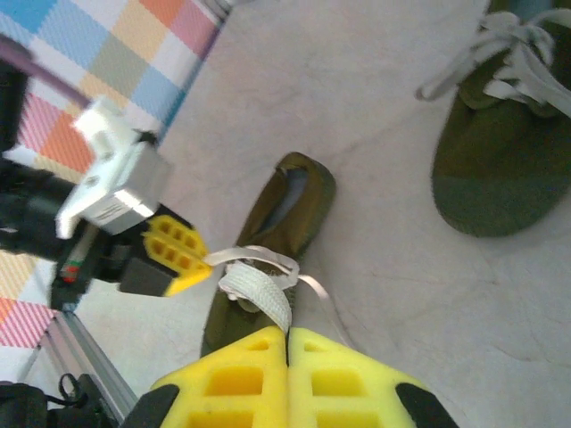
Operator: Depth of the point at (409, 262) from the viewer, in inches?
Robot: 12.1 in.
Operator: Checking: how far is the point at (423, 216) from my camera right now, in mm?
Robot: 316 mm.
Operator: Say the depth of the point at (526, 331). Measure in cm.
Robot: 23.9 cm.
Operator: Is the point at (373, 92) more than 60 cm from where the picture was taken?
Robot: No.
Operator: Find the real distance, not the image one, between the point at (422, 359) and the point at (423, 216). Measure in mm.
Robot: 122 mm.
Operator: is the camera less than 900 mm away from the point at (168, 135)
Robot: Yes.
